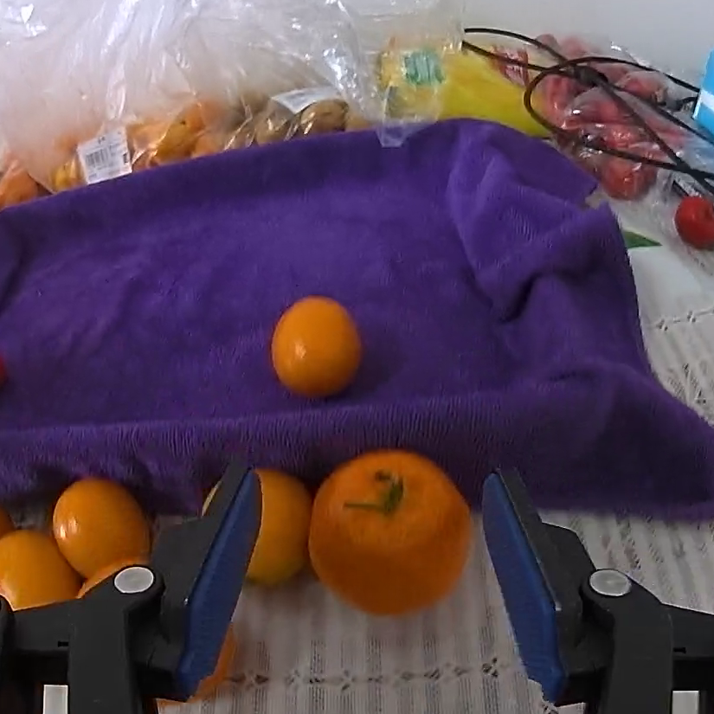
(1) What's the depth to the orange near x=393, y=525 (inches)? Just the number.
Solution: 4.7
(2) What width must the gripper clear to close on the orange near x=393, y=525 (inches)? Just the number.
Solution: 1.6
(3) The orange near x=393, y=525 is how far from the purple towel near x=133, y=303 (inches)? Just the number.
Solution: 7.5
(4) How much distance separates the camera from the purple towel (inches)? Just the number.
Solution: 9.8
